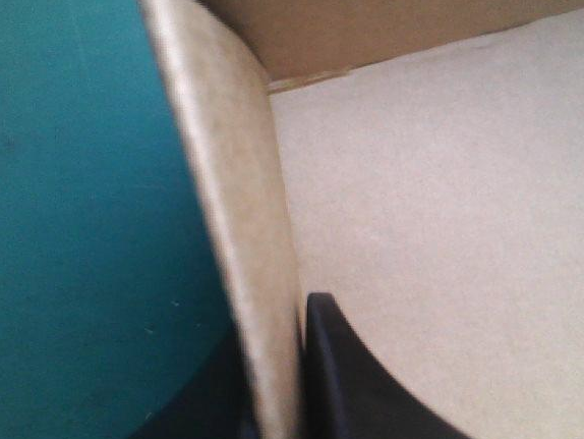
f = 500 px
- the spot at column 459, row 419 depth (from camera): 16.8cm
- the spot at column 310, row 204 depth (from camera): 16.0cm
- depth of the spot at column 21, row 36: 15.4cm
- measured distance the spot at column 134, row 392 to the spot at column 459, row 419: 10.7cm
